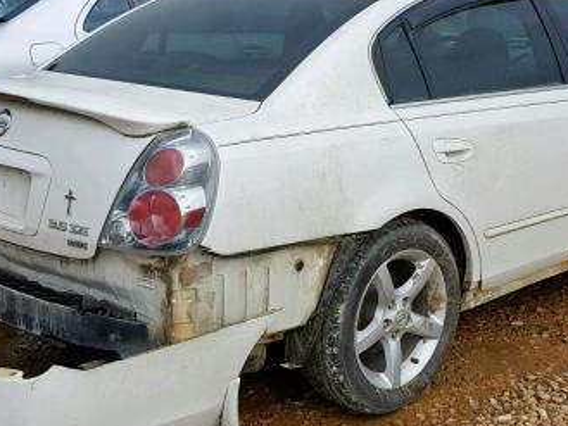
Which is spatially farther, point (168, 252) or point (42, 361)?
point (42, 361)

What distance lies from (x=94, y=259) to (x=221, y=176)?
444 mm

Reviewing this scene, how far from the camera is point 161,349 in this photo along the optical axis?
2680 millimetres

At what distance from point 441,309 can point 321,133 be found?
862 millimetres

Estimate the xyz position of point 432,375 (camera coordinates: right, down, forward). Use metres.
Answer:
(0.52, 0.57, 3.47)

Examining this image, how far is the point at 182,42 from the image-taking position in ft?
11.9

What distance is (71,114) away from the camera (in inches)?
114

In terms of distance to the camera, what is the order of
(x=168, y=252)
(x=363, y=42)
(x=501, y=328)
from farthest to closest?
(x=501, y=328) > (x=363, y=42) > (x=168, y=252)

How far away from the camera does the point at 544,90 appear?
12.4ft

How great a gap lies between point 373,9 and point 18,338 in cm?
196

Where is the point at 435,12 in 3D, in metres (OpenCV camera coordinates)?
(0.56, -0.74, 3.56)

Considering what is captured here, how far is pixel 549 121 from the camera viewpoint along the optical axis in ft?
12.2

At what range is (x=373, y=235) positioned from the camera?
314cm

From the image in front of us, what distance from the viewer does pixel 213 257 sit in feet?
8.97

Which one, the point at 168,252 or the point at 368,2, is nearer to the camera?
the point at 168,252

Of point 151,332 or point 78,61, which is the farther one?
point 78,61

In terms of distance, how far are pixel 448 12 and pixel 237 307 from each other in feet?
4.91

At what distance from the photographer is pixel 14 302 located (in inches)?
117

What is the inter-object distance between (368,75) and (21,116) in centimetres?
113

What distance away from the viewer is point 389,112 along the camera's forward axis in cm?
321

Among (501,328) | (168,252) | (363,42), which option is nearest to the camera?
(168,252)

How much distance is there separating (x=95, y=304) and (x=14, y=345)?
1.25 metres

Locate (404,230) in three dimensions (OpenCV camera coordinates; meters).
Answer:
(0.40, 0.06, 3.22)
